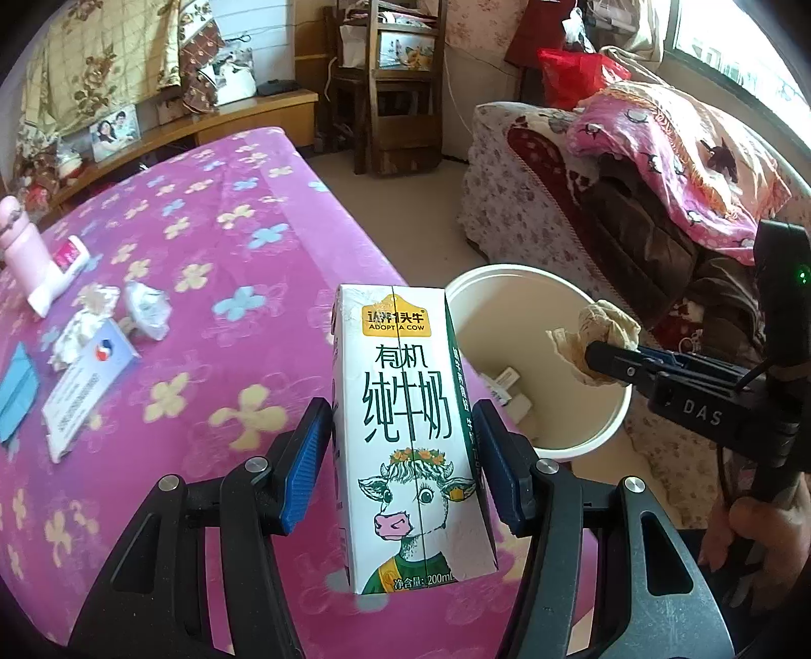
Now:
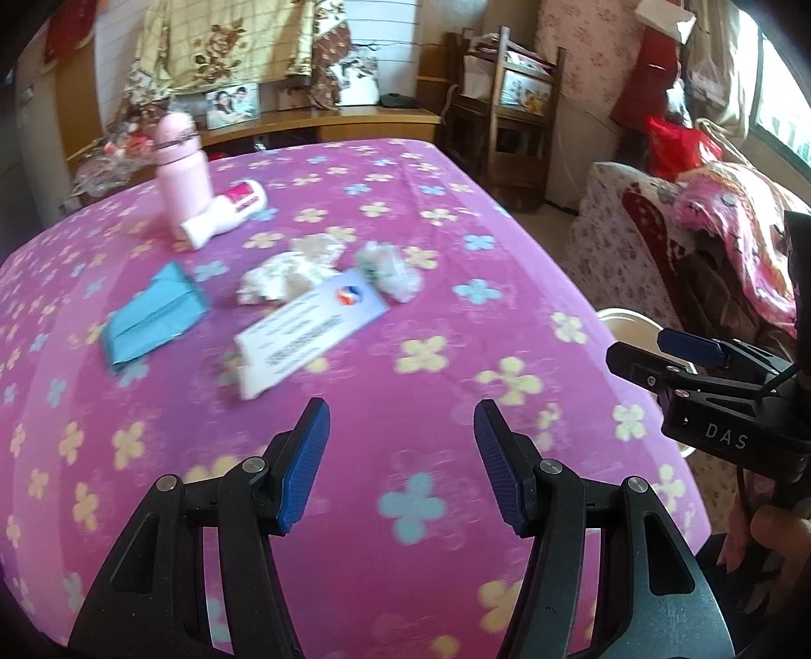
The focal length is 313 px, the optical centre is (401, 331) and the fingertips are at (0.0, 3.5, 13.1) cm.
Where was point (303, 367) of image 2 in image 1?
[85, 427]
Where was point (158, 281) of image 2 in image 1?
[13, 362]
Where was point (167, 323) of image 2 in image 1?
[20, 400]
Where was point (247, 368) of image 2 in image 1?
[49, 436]
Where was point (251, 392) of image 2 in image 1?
[54, 456]
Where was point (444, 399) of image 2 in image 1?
[179, 448]
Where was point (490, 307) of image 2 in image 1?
[247, 321]
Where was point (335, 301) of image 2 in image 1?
[95, 359]
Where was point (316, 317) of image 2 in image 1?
[82, 379]
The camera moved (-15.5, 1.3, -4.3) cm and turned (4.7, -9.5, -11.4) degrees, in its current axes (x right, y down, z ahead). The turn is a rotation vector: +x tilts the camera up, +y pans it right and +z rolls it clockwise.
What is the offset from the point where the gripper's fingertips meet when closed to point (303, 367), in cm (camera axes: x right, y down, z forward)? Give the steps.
In image 1: (85, 427)
Lens distortion: too large to triangulate
Depth by eye ≈ 21.5 cm
Right of the camera ≈ -7.0 cm
Down from the camera ≈ 2.6 cm
Offset = (right, down, depth) − fingertips = (-7.0, 2.6, 21.5) − (0.0, 3.5, 13.1) = (-7.0, -0.9, 8.4) cm
Between the fingers? no
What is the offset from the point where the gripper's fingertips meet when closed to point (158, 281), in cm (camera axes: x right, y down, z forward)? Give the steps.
In image 1: (13, 362)
Lens distortion: too large to triangulate
Depth by eye ≈ 22.7 cm
Right of the camera ≈ -23.0 cm
Down from the camera ≈ -4.7 cm
Offset = (right, down, depth) − fingertips = (-23.0, -4.7, 22.7) − (0.0, 3.5, 13.1) = (-23.0, -8.2, 9.6) cm
Between the fingers? no
